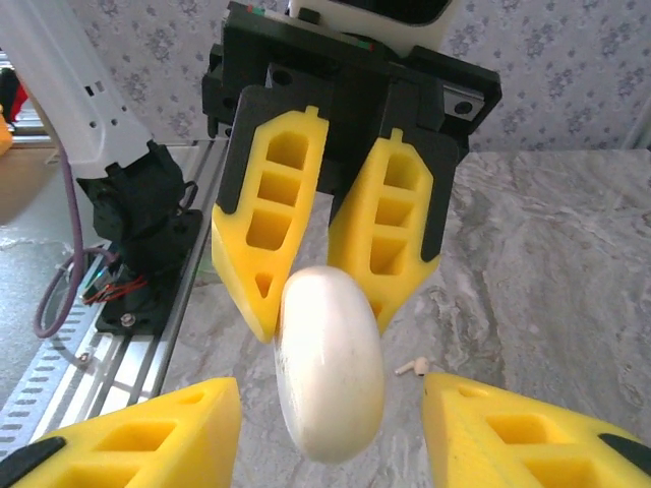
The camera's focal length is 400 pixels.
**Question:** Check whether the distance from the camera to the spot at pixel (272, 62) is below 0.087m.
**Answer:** no

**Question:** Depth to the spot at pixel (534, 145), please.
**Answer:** 0.709m

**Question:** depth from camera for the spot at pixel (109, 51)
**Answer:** 0.595m

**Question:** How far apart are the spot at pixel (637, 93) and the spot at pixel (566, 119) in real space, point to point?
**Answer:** 0.108m

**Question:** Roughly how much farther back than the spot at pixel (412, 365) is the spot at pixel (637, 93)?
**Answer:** 0.274m

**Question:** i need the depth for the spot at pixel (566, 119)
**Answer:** 0.676m

